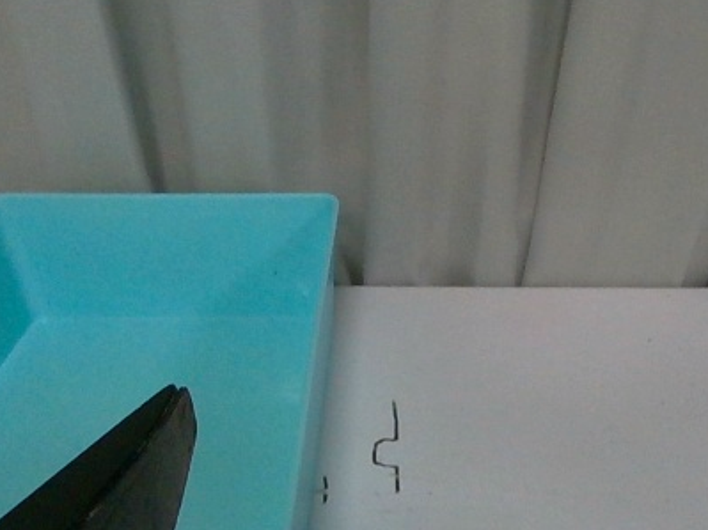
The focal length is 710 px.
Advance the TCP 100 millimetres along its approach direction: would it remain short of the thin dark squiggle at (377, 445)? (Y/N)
Y.
